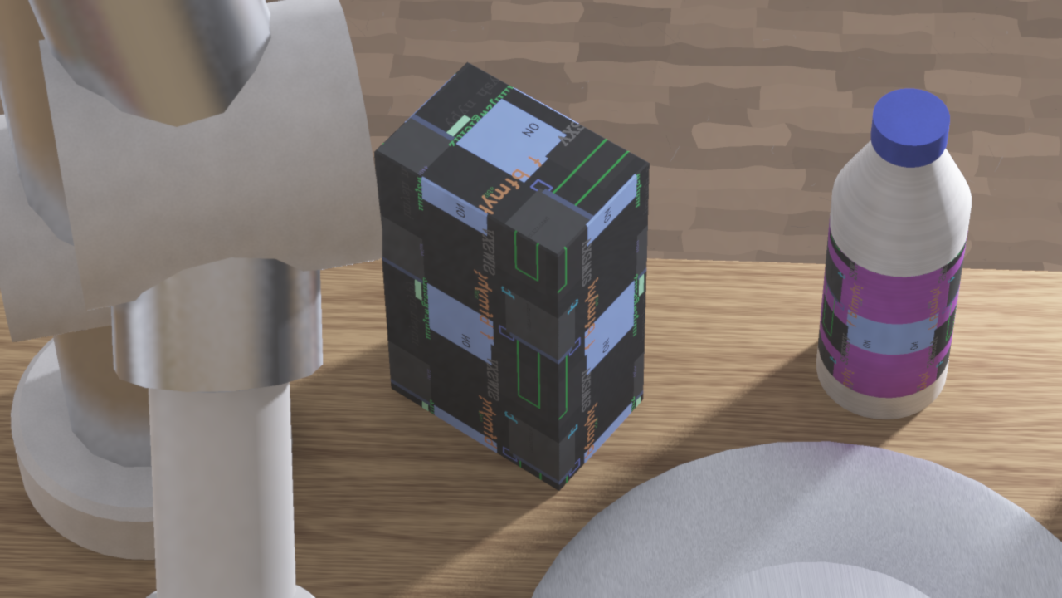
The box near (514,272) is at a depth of 1.26 m.
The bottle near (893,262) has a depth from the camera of 1.30 m.
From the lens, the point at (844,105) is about 2.61 m away.
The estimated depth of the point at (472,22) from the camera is 2.67 m.
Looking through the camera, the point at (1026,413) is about 1.38 m away.
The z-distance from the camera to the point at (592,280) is 1.28 m.
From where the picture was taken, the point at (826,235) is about 2.52 m away.
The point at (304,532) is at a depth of 1.34 m.
